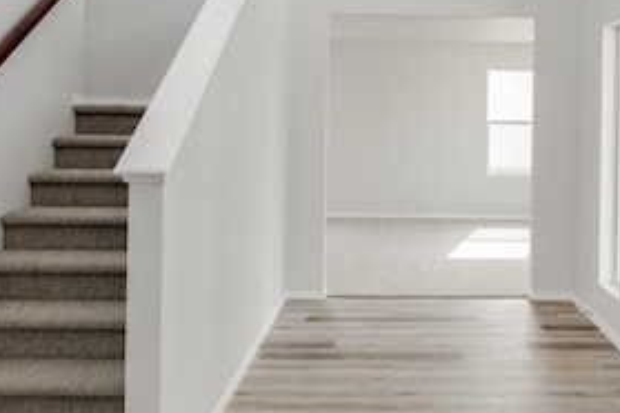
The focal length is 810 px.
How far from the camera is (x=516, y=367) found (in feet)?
14.3

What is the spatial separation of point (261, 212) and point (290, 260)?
49.9 inches

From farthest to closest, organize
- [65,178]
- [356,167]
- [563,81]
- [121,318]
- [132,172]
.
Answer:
1. [356,167]
2. [563,81]
3. [65,178]
4. [121,318]
5. [132,172]

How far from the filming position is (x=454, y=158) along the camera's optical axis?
35.9 ft

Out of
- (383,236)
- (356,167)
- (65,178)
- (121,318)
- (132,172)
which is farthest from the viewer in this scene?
(356,167)

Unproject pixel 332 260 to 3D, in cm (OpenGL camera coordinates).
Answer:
(22, -49, -761)

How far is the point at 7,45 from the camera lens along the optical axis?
150 inches

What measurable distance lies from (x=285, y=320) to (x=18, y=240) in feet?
6.45

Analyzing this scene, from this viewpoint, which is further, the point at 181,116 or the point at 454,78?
the point at 454,78

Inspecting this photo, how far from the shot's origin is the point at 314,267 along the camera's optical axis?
19.9ft

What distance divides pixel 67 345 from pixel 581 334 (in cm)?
309

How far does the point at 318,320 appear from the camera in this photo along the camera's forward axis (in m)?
5.42

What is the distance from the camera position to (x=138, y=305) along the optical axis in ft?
8.84

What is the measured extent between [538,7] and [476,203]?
5.37m

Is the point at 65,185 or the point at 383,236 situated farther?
the point at 383,236

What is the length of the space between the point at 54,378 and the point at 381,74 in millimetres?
8266

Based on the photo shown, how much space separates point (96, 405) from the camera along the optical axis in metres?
3.18

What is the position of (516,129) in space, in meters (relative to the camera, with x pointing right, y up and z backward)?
(2.85, 1.05, -10.90)

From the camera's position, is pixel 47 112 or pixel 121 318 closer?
pixel 121 318

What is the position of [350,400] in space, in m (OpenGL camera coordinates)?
(0.20, -0.90, -3.92)

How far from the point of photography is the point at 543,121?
19.1ft

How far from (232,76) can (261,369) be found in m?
1.58

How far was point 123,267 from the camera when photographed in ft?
11.7
